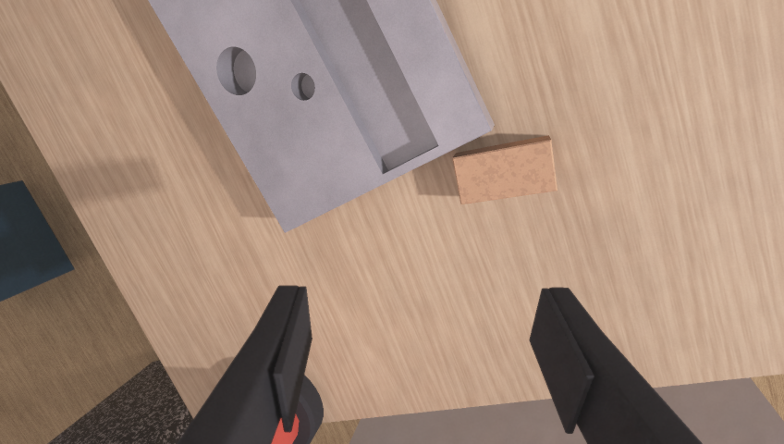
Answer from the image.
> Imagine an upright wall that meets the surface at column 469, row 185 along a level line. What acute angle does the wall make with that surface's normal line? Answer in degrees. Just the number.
0
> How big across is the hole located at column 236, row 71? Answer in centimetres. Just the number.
3
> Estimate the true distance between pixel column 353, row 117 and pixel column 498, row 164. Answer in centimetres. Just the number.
9
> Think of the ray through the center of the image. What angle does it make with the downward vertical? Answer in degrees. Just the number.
25
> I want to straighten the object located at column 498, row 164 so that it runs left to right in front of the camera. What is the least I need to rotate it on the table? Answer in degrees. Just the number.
14
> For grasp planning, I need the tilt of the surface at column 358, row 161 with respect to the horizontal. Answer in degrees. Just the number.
0
